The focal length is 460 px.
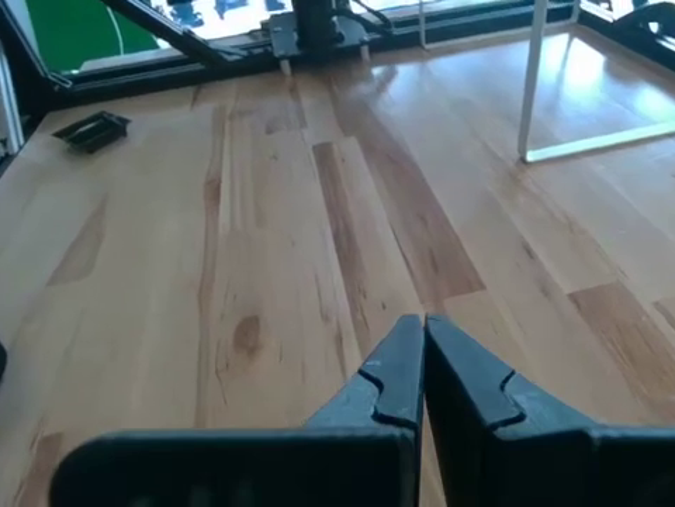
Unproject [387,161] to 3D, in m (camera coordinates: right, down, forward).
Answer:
(0.046, -0.084, 0.417)

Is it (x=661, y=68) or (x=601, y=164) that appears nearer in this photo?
(x=601, y=164)

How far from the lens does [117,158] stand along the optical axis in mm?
494

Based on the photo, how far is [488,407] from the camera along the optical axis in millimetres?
62

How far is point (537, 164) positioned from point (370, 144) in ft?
0.517

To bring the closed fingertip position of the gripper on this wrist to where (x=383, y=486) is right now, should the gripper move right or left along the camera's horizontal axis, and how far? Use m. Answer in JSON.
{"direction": "left", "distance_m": 0.018}

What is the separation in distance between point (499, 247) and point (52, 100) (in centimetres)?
58.9

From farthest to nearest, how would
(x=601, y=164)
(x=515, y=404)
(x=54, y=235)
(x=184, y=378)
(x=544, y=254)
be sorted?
(x=54, y=235)
(x=601, y=164)
(x=544, y=254)
(x=184, y=378)
(x=515, y=404)

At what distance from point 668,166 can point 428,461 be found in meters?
0.315

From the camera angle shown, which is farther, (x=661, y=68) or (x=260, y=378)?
(x=661, y=68)

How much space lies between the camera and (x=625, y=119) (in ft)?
1.354

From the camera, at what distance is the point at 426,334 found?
0.298 feet

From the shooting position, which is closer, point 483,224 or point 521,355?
point 521,355

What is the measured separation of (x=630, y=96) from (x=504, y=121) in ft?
0.463

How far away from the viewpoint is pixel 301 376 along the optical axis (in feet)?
0.855

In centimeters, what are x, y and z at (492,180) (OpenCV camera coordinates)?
(13.0, -6.0, 37.0)

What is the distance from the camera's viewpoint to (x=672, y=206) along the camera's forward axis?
0.314 metres

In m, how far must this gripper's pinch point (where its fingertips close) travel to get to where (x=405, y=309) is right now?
0.179

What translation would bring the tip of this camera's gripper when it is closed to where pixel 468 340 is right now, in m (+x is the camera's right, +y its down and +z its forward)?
(0.004, -0.002, -0.020)

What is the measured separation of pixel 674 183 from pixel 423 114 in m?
0.242

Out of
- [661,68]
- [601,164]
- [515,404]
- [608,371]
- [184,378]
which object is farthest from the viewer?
[661,68]

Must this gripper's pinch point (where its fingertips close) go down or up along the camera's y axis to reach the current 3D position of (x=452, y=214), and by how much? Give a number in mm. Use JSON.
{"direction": "up", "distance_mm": 49}

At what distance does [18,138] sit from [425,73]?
1.551 feet

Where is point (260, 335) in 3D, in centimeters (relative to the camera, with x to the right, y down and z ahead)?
(-4.6, 5.1, 28.8)

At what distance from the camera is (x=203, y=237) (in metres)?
0.373

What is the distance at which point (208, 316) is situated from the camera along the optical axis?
1.008ft

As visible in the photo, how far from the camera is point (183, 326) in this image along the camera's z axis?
0.999 feet
